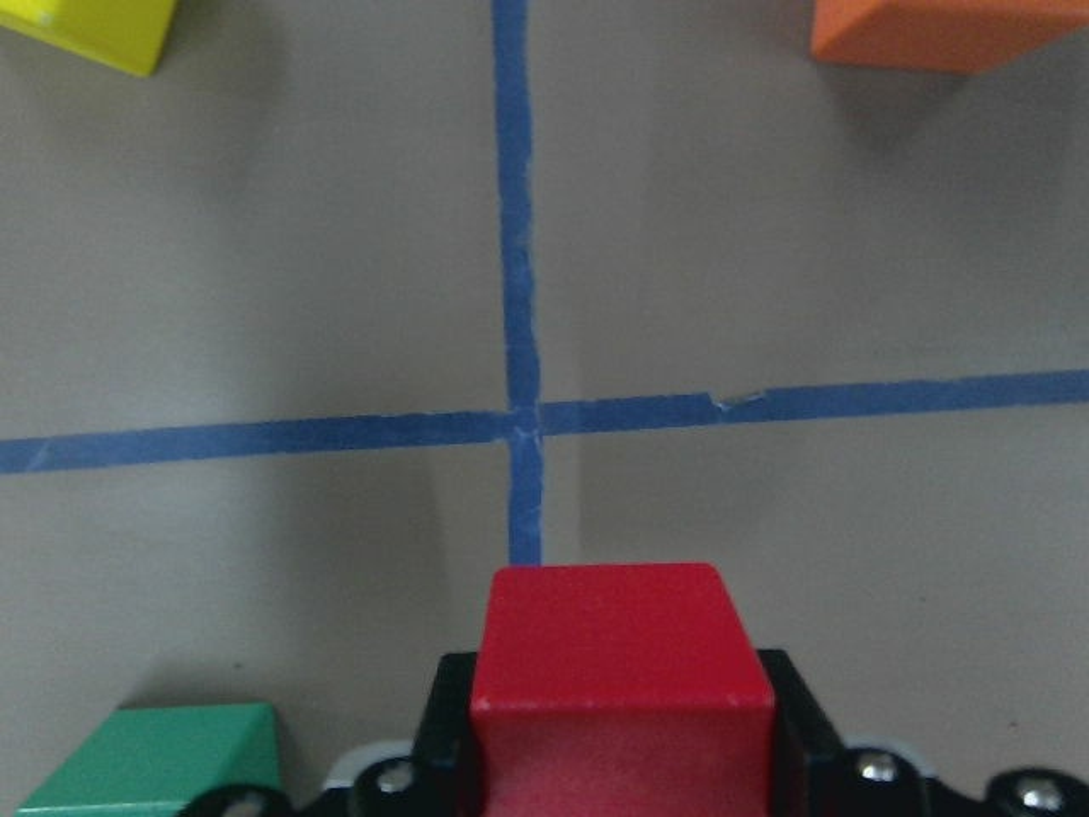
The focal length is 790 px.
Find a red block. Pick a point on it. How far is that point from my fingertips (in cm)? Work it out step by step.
Where the fingertips would meet: at (610, 694), depth ~ 16.0 cm
Red block: at (625, 698), depth ~ 12.9 cm
Ahead = object depth - fingertip depth = 12.9 - 16.0 = -3.1 cm
Right of the fingertips ~ 0.0 cm
Down from the fingertips ~ -1.0 cm
Total distance = sqrt(ahead**2 + right**2 + down**2) = sqrt((-3.1)**2 + 0.0**2 + (-1.0)**2) = 3.3 cm
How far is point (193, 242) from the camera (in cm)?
21.9
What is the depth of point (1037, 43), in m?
0.192
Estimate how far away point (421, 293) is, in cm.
22.3
